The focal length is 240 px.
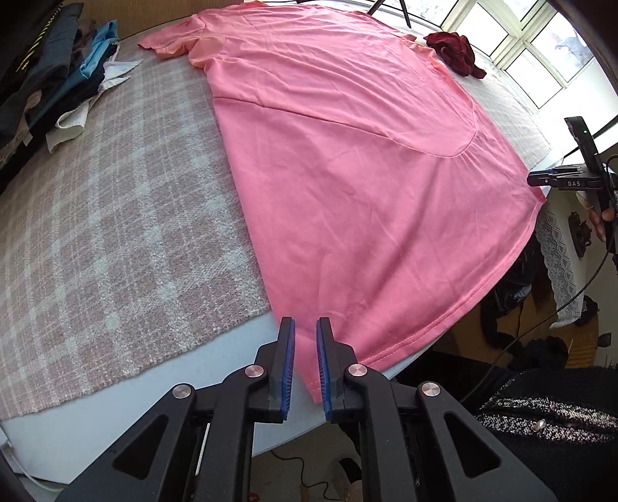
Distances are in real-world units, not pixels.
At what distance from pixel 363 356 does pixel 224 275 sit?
0.10m

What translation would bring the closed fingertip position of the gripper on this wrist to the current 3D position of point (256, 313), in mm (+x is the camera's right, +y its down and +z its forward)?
(-29, -4, 4)

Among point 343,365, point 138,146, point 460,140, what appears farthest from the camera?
point 460,140

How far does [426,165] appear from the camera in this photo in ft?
0.62

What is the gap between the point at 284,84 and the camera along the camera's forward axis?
0.591 feet

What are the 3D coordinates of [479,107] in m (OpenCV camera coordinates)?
(0.324, -0.286, 0.282)

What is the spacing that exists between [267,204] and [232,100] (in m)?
0.11

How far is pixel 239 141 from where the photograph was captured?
0.16 metres

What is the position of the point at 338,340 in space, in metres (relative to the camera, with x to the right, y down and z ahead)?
(0.019, 0.048, 0.138)

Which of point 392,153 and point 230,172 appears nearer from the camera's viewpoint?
point 230,172

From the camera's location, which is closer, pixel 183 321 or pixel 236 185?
pixel 183 321

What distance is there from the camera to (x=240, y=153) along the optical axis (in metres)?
0.15

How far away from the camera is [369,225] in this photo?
16.0 centimetres

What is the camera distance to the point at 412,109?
213mm

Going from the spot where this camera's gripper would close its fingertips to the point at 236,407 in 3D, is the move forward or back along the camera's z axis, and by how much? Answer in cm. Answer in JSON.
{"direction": "back", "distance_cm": 7.3}

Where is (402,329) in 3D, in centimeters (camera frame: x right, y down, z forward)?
(6.5, 4.6, 14.8)

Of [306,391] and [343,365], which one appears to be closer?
[343,365]

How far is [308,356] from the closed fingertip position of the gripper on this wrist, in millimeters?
22

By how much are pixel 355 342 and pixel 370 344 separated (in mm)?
11

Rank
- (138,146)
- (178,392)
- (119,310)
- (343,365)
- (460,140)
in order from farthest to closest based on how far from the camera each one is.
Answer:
(460,140), (138,146), (119,310), (343,365), (178,392)

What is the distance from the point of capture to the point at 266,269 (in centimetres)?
14.0

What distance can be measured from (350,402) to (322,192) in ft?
0.43

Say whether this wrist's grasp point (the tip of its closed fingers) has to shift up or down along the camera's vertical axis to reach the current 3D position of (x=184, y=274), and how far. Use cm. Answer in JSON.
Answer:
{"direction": "up", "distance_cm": 2.7}

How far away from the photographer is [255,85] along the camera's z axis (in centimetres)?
17.3

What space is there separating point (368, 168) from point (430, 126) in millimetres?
131

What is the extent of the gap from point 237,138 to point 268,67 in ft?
0.37

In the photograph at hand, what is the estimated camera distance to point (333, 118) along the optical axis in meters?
0.18
